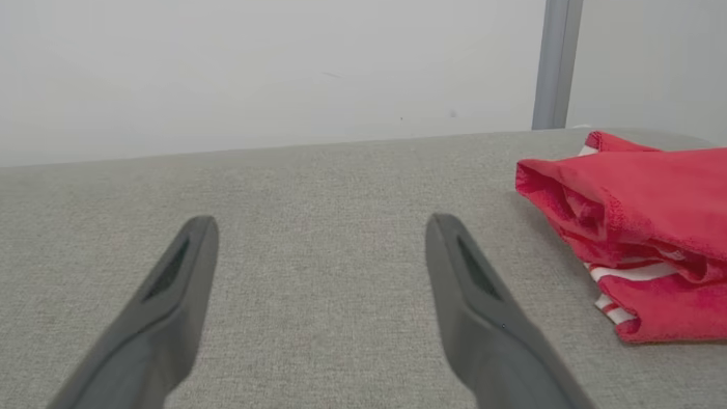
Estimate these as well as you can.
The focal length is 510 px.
Please tell me the depth of the spot at (21, 353) as seen from the camera.
[1] 109.8 cm [2] 68.9 cm [3] 43.2 cm [4] 27.1 cm
[4] 27.1 cm
Please tell me the depth of the spot at (290, 228) as seen from the camera.
[1] 35.4 cm [2] 21.0 cm
[1] 35.4 cm
Please tell me the depth of the spot at (415, 113) as seen from the camera.
[1] 45.7 cm [2] 94.9 cm [3] 65.9 cm
[3] 65.9 cm
Please tell me the depth of the spot at (608, 46) as seen from the camera.
[1] 67.3 cm [2] 43.6 cm
[1] 67.3 cm
Please tell me the depth of the spot at (158, 176) as seen from the camera.
[1] 66.2 cm [2] 42.8 cm
[2] 42.8 cm
